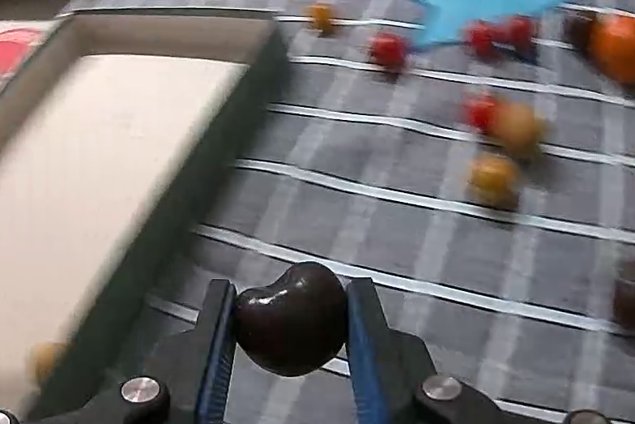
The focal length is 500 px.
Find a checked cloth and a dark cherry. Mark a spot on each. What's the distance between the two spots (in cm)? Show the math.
Checked cloth: pixel (462, 265), depth ≈ 20.1 cm
Dark cherry: pixel (291, 319), depth ≈ 10.8 cm
Gap across the image ≈ 7.4 cm
Depth gap = 20.1 - 10.8 = 9.3 cm
Distance = √(gap across the image² + depth gap²) = √(7.4² + 9.3²) = 11.9 cm
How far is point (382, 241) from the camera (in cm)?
21.9
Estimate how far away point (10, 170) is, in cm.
32.1
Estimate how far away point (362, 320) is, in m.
0.099
